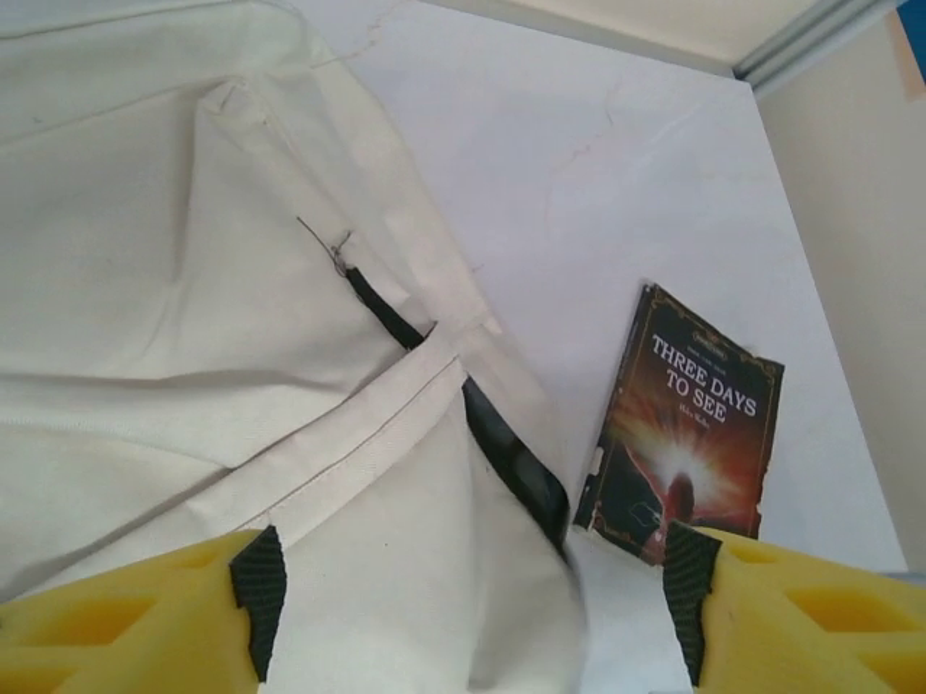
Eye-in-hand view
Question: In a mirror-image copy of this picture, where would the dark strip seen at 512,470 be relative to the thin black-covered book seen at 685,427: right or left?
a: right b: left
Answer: a: right

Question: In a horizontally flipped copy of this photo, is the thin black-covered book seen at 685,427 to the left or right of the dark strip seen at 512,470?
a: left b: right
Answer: a: left

